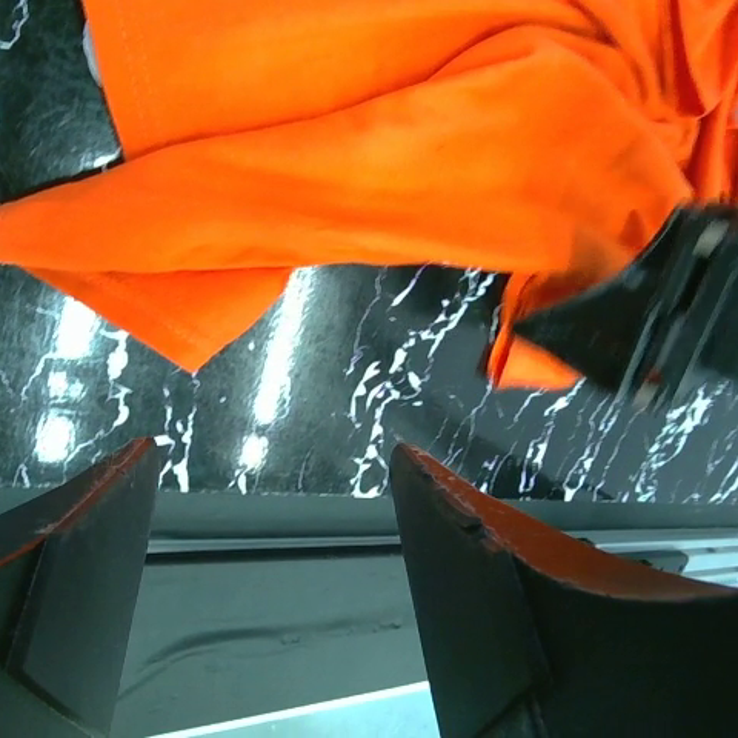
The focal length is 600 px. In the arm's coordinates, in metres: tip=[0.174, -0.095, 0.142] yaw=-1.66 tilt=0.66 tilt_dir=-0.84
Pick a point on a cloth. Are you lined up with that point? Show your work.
Cloth: pixel (520, 137)
Spot straight below the gripper: (143, 323)
Offset right in the picture ≈ 0.200 m
Offset up in the picture ≈ 0.071 m
Picture right, in the arm's axes = (cos(yaw), sin(yaw)) = (cos(-1.66), sin(-1.66)) = (-0.089, -0.996)
Picture up, in the arm's axes = (-sin(yaw), cos(yaw)) = (0.996, -0.089)
Move = offset right * picture right + offset up * picture up = 0.200 * (-0.089, -0.996) + 0.071 * (0.996, -0.089) = (0.053, -0.206) m
Goal = tip + move = (0.174, -0.095) + (0.053, -0.206) = (0.227, -0.301) m
Distance to move = sqrt(0.053^2 + (-0.206)^2) = 0.213 m
Lined up (within 0.02 m)? 0.213 >= 0.02, so no
